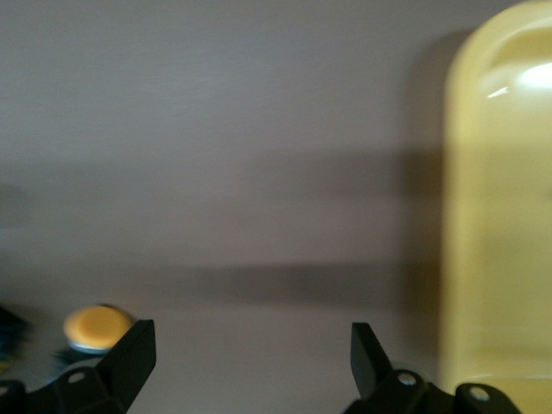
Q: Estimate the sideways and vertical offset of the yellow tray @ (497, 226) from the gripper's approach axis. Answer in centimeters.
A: Shift 15.6 cm right and 4.1 cm up.
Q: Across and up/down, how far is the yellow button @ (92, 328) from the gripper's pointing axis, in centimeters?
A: It's 12.2 cm left and 3.5 cm down.
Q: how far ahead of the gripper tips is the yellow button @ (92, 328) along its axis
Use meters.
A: 0.071 m ahead.
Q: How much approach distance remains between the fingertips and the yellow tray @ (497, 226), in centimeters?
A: The yellow tray @ (497, 226) is 5.8 cm ahead.
